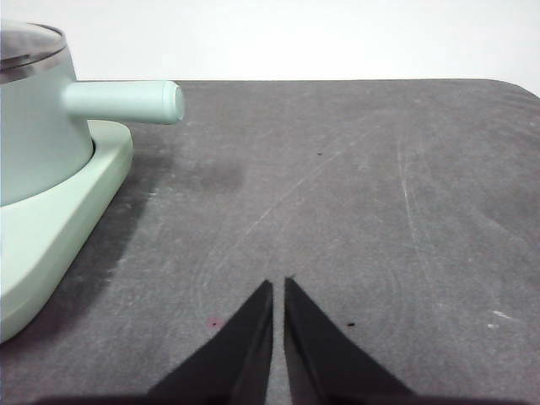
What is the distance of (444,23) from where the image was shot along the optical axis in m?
0.638

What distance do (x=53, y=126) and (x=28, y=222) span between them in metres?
0.070

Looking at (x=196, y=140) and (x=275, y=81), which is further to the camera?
(x=275, y=81)

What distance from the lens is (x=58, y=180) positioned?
0.284 metres

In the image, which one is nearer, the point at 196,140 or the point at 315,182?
the point at 315,182

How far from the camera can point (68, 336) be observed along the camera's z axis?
241mm

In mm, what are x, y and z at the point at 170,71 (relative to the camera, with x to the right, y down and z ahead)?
(-188, -232, 680)

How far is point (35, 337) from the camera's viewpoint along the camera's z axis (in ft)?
0.787

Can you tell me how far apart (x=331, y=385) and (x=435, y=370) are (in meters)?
0.189

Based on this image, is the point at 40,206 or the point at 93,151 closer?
the point at 40,206

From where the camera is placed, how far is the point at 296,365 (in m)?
0.097

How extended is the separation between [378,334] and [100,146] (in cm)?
27.2

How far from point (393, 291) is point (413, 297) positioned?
0.044 ft

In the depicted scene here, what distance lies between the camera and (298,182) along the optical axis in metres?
0.396

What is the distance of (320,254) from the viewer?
0.306 m

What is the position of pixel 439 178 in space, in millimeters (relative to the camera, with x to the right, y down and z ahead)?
(173, -24, 407)

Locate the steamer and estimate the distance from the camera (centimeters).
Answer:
(38, 126), 26.0 centimeters

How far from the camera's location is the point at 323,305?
10.35 inches
